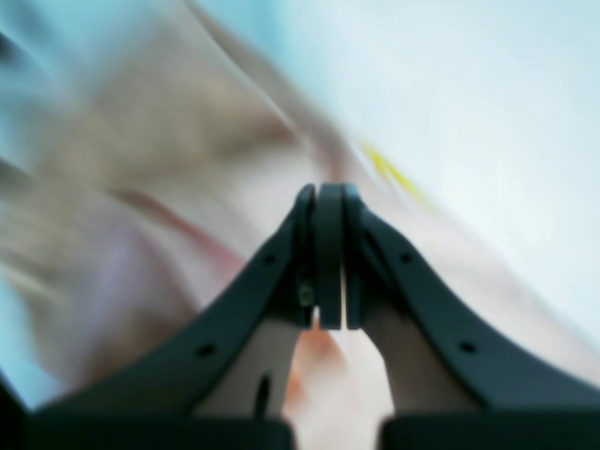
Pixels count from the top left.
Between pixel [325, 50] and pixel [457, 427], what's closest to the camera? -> Pixel [457, 427].
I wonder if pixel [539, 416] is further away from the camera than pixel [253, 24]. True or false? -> False.
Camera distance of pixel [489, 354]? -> ~53 millimeters.
